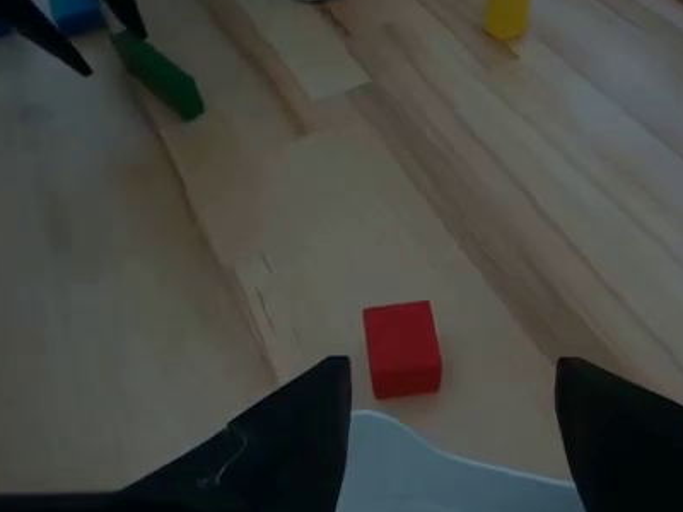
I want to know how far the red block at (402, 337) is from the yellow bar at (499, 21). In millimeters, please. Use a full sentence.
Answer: In the real scene, the red block at (402, 337) and the yellow bar at (499, 21) are separated by 252 mm, point to point.
